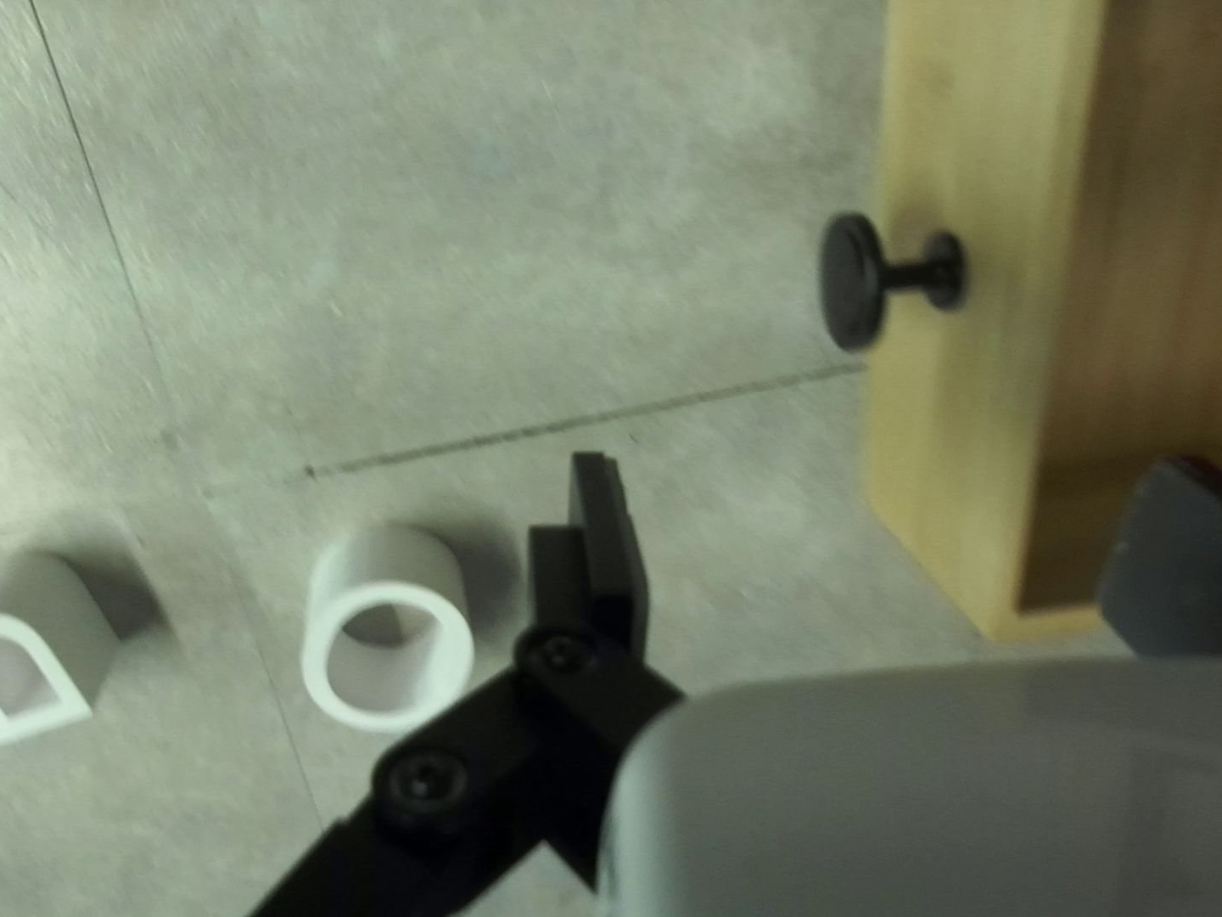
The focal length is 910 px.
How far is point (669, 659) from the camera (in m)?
0.395
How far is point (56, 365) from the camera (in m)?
0.310
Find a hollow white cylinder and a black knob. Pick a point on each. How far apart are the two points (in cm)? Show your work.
Hollow white cylinder: pixel (388, 650), depth ≈ 37.7 cm
Black knob: pixel (863, 278), depth ≈ 19.5 cm
Gap in the image plane ≈ 17.2 cm
Depth gap = 37.7 − 19.5 = 18.2 cm
Distance = √(gap in the image plane² + depth gap²) = √(17.2² + 18.2²) = 25.0 cm
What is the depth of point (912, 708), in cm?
7.8
